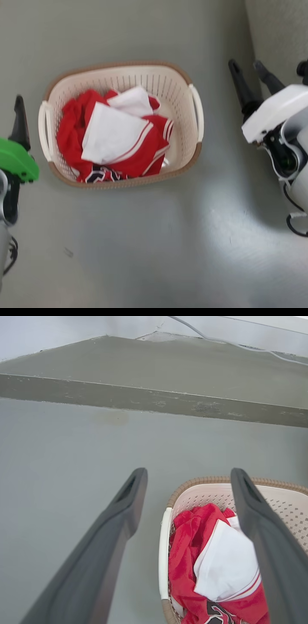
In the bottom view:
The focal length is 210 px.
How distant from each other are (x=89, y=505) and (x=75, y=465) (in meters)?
0.10

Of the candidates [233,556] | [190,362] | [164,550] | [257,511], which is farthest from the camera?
[190,362]

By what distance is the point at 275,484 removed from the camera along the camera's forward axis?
0.33 m

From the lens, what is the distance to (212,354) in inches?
25.75

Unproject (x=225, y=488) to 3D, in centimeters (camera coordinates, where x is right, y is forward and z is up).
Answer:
(12.1, 34.0, -3.1)

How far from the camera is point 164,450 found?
0.52 meters

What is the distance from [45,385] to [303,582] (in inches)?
24.57

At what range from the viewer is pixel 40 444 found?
20.07 inches

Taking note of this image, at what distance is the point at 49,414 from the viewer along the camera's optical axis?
1.834ft

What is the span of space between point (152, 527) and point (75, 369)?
0.44m

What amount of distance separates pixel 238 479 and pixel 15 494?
47.2 centimetres

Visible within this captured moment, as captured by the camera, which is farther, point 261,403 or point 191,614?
point 261,403

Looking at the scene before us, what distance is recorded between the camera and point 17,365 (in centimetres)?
53.8

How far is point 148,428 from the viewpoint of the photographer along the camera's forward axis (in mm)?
553

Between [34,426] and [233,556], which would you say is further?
[34,426]

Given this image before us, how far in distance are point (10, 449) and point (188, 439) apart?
1.352 ft

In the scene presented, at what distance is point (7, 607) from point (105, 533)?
0.40 meters

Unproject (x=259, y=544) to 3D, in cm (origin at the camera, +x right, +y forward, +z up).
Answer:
(3.6, 6.8, -2.6)

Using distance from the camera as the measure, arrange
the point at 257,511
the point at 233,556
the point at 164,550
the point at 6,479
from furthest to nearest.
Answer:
the point at 6,479, the point at 233,556, the point at 164,550, the point at 257,511

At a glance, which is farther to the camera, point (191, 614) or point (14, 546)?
point (14, 546)

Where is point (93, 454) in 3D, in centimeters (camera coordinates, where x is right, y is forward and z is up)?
(-13.8, 50.4, 3.8)

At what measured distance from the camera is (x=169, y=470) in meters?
0.49

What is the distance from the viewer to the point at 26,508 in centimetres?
43.1
